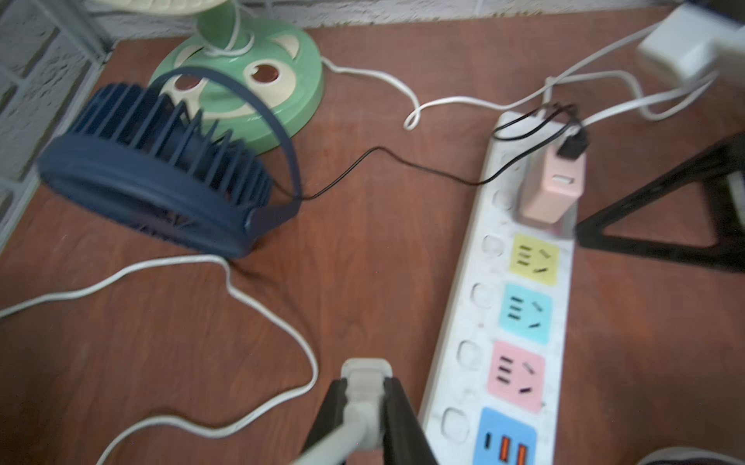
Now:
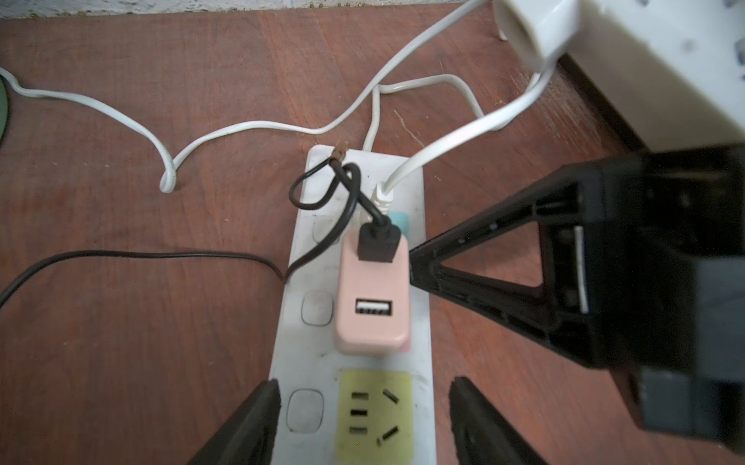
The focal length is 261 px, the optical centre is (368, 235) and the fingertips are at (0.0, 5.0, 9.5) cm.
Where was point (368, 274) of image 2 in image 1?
[562, 164]
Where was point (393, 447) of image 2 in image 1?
[543, 275]
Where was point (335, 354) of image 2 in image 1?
[512, 223]
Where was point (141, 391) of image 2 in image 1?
[391, 226]
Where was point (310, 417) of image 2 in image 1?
[495, 248]
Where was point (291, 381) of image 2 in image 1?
[484, 230]
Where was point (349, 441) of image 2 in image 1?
[516, 266]
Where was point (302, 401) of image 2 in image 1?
[490, 241]
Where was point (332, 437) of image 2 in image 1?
[507, 261]
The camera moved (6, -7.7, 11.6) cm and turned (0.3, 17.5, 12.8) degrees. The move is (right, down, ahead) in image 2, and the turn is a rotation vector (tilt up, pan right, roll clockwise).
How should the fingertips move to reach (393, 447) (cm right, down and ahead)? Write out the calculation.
Match in image 1: (543, 275)
Lens distortion: small
Without the rotation = (543, 275) rotated by (-0.3, -17.5, -12.8) degrees = (449, 245)
Shift in y = 245 − 447 = -202 px
Pixels from centre = 245 − 235 = 10 px
Depth = (focal length × move down − pixels from centre × move ahead) ÷ shift = (261 × (-7.7) − 10 × 11.6) ÷ (-202) = (-2009.7 − 116) ÷ (-202) = -2125.7 ÷ (-202) = 10.5 cm
Right of the camera ≈ 1.0 cm
Down from the camera ≈ 8.0 cm
Offset = (right, down, depth) − fingertips = (1.0, 8.0, 10.5) − (0.0, 5.0, 9.5) = (1.0, 3.0, 1.0) cm
Between the fingers? no
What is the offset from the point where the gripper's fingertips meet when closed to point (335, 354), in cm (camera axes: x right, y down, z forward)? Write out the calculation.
Match in image 1: (512, 223)
Lens distortion: small
Without the rotation = (512, 223) rotated by (-0.3, -17.5, -12.8) degrees = (416, 206)
Shift in y = 206 − 354 = -148 px
Pixels from centre = 206 − 235 = -29 px
Depth = (focal length × move down − pixels from centre × move ahead) ÷ shift = (261 × (-7.7) − (-29) × 11.6) ÷ (-148) = (-2009.7 − (-336.4)) ÷ (-148) = -1673.3 ÷ (-148) = 11.3 cm
Right of the camera ≈ -1.4 cm
Down from the camera ≈ 4.8 cm
Offset = (right, down, depth) − fingertips = (-1.4, 4.8, 11.3) − (0.0, 5.0, 9.5) = (-1.4, -0.2, 1.8) cm
Between the fingers? no
